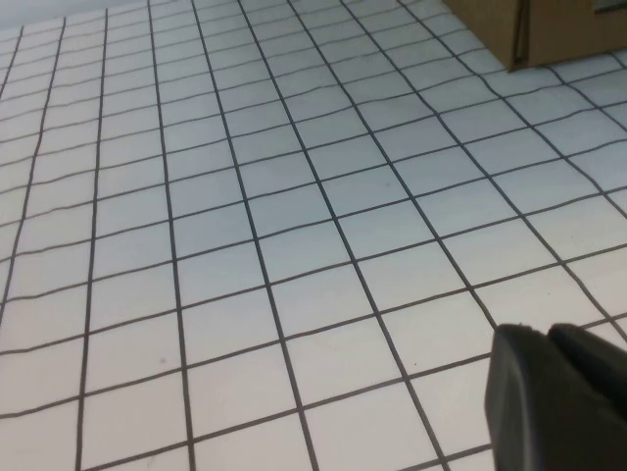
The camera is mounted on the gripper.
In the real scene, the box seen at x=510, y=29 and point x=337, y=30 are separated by 17.7 cm, point to point.
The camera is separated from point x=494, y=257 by 30.6 cm.
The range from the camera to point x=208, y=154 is 42.4 cm.
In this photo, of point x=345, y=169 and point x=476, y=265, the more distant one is point x=345, y=169.
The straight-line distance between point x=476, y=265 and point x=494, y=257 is 1.1 cm.
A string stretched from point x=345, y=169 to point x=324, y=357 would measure 14.9 cm.
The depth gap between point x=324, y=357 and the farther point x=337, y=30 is 27.3 cm.
